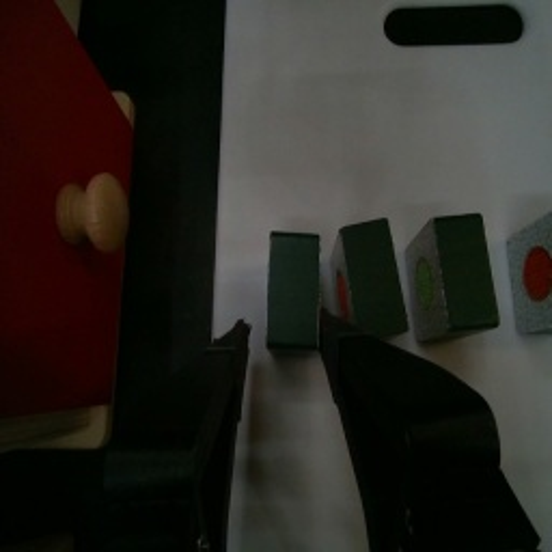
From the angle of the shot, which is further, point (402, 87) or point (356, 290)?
point (402, 87)

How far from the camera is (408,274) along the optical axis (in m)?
0.161

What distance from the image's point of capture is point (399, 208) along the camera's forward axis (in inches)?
6.68

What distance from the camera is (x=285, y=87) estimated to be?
0.602 ft

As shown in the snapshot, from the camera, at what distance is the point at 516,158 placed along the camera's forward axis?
0.171 meters

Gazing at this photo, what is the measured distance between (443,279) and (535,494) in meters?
0.089

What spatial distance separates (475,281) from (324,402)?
2.90 inches

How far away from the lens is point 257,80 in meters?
0.185

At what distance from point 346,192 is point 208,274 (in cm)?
7.8

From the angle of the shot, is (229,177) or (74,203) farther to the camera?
(229,177)

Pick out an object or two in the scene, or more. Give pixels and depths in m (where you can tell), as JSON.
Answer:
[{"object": "red cabinet", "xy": [57, 197]}, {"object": "white board", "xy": [430, 132], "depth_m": 0.175}]

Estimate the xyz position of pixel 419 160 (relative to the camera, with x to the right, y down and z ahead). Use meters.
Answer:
(0.073, -0.046, 0.173)

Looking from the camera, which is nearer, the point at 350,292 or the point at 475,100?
the point at 350,292

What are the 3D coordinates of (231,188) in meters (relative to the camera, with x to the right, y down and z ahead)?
(-0.024, -0.035, 0.176)

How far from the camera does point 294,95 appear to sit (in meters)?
0.182

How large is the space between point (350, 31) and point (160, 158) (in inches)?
4.68

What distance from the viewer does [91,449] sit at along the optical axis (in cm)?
16.8

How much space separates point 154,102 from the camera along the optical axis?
19.6cm
